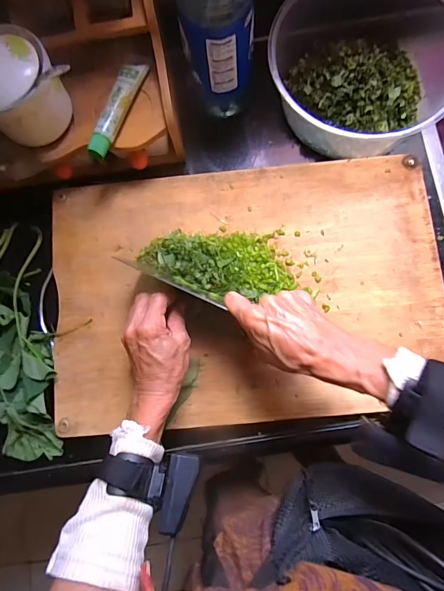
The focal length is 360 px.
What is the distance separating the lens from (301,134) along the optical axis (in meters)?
0.497

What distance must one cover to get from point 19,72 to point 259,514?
53.0cm

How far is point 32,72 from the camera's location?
385mm

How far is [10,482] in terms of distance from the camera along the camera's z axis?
4.829 ft

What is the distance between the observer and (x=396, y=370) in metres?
0.272

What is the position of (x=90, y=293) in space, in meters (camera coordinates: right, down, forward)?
(-0.171, -0.002, 0.480)

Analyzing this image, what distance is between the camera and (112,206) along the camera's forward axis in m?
0.500

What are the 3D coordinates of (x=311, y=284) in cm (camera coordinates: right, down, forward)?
(11.3, -1.3, 45.8)

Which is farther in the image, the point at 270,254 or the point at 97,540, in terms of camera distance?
the point at 270,254

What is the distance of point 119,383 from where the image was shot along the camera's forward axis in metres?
0.458

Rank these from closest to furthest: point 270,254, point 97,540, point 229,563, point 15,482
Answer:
point 97,540 → point 229,563 → point 270,254 → point 15,482

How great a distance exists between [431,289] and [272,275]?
0.201 meters

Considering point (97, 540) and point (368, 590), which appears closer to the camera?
point (368, 590)

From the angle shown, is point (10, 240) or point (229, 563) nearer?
point (229, 563)

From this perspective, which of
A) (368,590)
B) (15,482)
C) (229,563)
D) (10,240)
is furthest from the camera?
(15,482)

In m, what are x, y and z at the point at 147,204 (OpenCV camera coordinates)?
(-0.099, -0.122, 0.496)

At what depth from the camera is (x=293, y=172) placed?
1.624 feet

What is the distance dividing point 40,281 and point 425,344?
0.502 meters

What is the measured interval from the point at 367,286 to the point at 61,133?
42.1cm

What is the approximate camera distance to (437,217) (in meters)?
0.492

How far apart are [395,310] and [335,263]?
0.311ft

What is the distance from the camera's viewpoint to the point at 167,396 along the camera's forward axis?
37.4 centimetres
